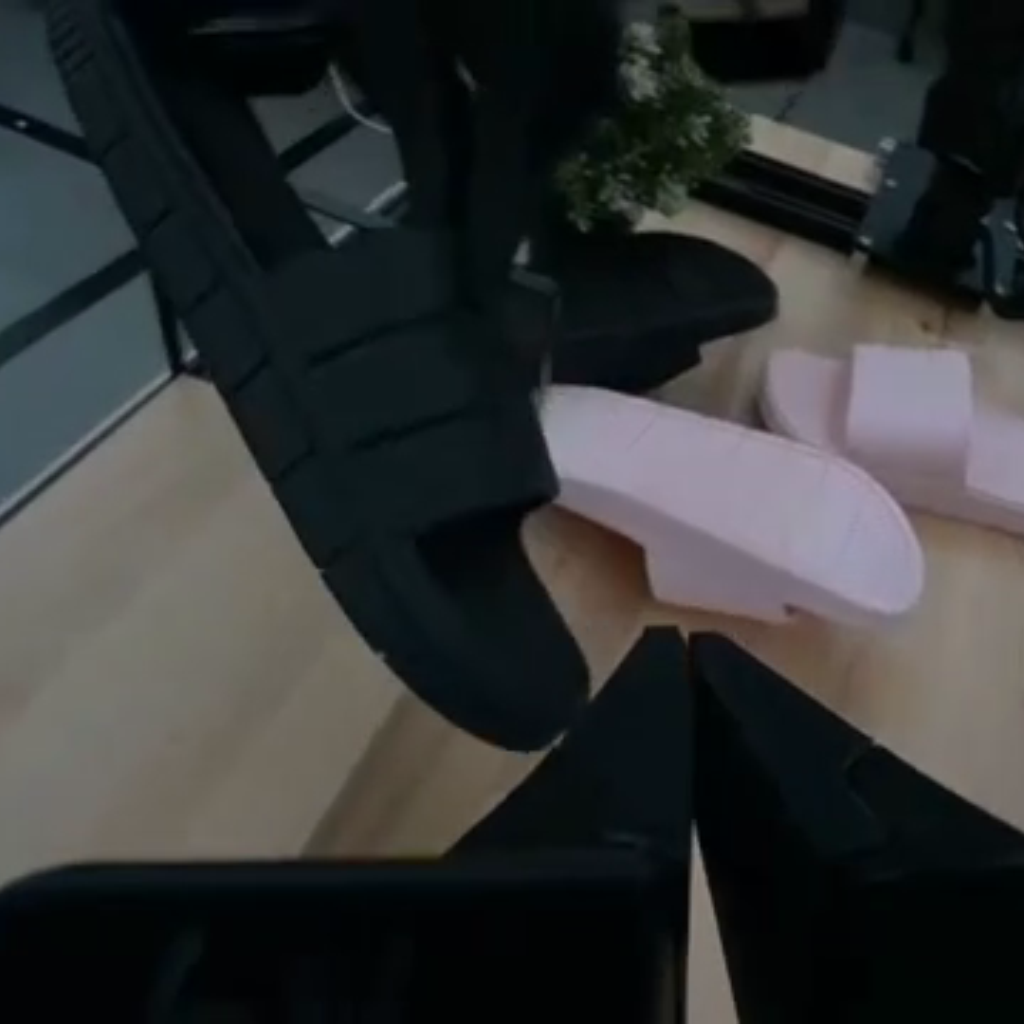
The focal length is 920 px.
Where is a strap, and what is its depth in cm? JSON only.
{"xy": [911, 411], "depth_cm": 55.2}
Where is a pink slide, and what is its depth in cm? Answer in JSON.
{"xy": [979, 467], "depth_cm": 56.3}
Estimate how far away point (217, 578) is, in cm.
42.9
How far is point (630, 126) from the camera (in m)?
0.523
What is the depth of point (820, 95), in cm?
306.9
